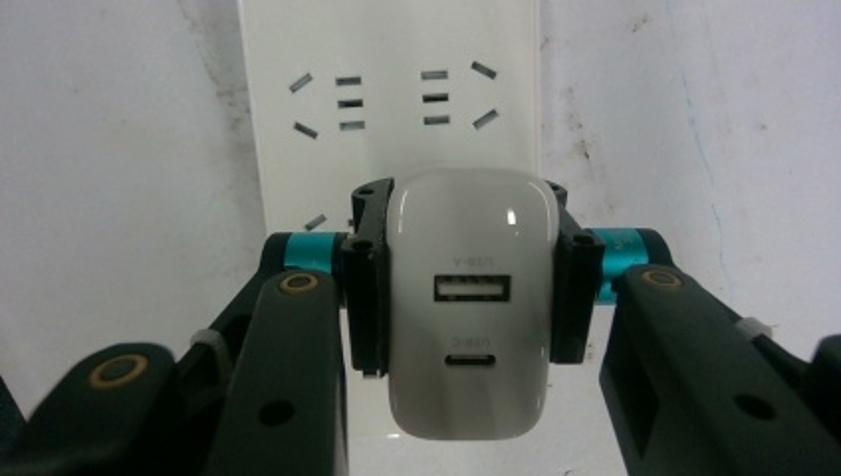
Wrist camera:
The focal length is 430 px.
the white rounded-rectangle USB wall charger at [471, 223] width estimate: 3.4 cm
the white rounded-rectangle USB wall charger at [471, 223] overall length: 6.0 cm
